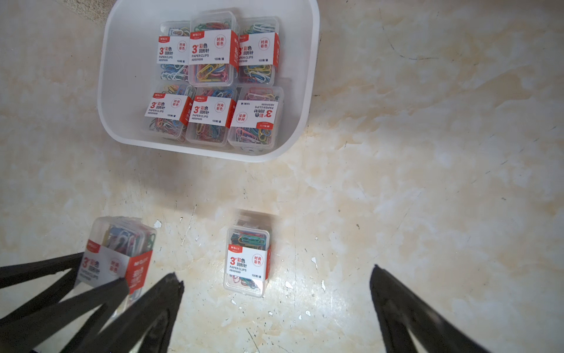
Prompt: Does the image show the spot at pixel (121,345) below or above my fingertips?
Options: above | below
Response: below

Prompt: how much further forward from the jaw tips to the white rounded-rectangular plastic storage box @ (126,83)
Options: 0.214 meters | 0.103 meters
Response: 0.214 meters

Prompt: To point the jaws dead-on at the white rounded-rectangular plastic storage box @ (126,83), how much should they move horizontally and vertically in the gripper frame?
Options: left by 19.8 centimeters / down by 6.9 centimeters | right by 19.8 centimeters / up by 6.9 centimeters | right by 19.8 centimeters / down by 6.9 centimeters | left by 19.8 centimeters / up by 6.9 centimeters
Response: left by 19.8 centimeters / up by 6.9 centimeters

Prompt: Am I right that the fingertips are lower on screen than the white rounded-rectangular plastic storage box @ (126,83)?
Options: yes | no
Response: yes

